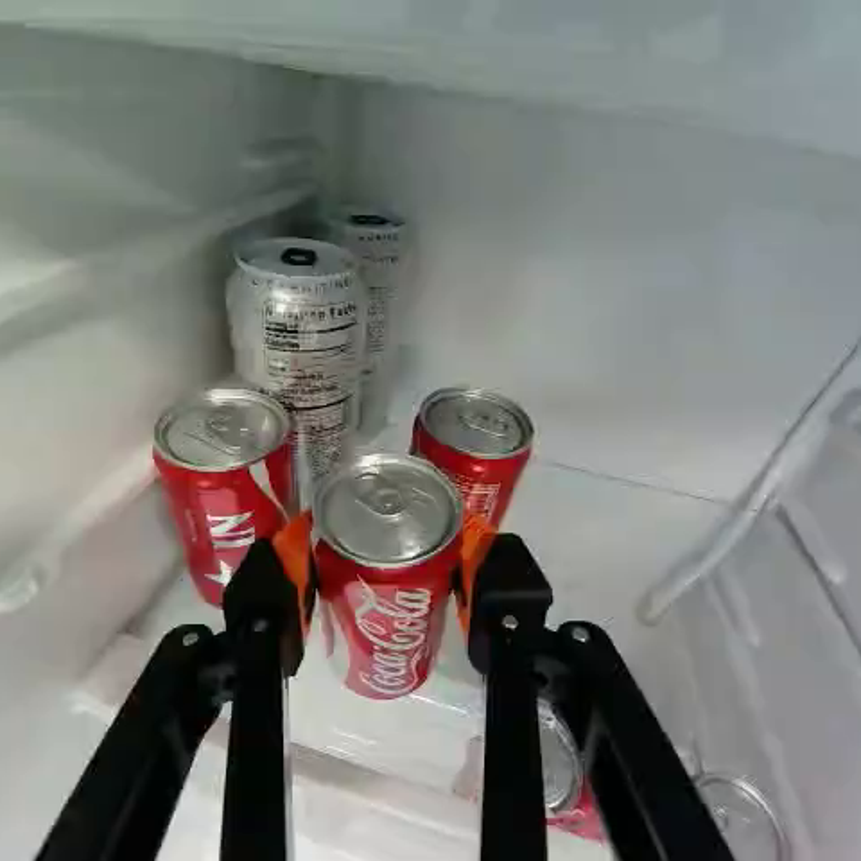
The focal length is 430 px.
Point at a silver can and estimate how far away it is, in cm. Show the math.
Location: (298, 341)
Opposite edges: (234, 361), (365, 361)
Size in pixels = 365 - 234 = 131 px
Real size ~ 6.4 cm
Distance from the camera = focal length * real size / size in pixels = 430 * 6.4 / 131 = 21.0 cm
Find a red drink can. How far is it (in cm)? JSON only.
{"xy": [390, 617], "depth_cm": 13.8}
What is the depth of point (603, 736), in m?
0.099
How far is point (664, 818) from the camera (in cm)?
7.9
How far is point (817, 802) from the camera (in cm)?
23.3
